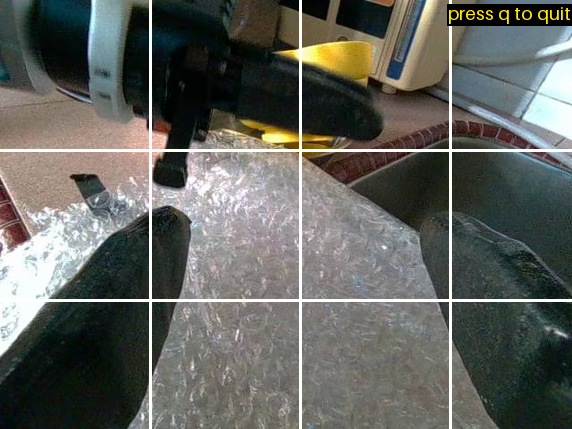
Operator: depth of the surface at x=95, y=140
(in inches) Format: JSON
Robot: {"answer_in": 10.5}
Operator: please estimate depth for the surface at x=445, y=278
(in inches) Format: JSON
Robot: {"answer_in": 3.4}
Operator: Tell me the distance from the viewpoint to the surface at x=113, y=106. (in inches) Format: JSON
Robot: {"answer_in": 5.7}
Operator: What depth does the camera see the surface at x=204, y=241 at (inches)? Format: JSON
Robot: {"answer_in": 6.2}
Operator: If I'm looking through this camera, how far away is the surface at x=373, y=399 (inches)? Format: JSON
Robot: {"answer_in": 4.4}
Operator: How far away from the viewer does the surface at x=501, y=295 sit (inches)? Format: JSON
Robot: {"answer_in": 2.6}
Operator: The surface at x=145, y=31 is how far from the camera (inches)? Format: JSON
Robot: {"answer_in": 5.2}
